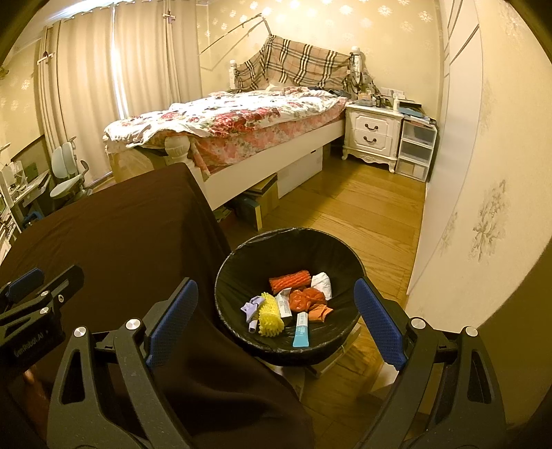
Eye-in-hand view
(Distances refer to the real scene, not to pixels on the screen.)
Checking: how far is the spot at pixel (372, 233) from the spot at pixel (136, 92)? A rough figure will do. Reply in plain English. The spot at pixel (136, 92) lies at a distance from the spot at pixel (372, 233) of about 314 centimeters.
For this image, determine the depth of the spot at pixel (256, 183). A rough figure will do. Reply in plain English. Measured from the camera, the spot at pixel (256, 183) is 111 centimeters away.
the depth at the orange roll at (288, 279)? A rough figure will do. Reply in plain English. The camera sees the orange roll at (288, 279) at a depth of 44 centimeters.
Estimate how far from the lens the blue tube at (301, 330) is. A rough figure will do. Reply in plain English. The blue tube at (301, 330) has a depth from the camera of 31 centimeters.
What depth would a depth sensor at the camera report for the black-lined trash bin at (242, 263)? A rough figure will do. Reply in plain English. From the lens, the black-lined trash bin at (242, 263) is about 42 centimeters away.
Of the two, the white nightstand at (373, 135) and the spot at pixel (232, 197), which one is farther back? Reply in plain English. Ranking the white nightstand at (373, 135) and the spot at pixel (232, 197) by depth, the farther comes out as the white nightstand at (373, 135).
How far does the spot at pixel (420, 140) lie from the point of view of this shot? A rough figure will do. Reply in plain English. The distance between the lens and the spot at pixel (420, 140) is 142 centimeters.
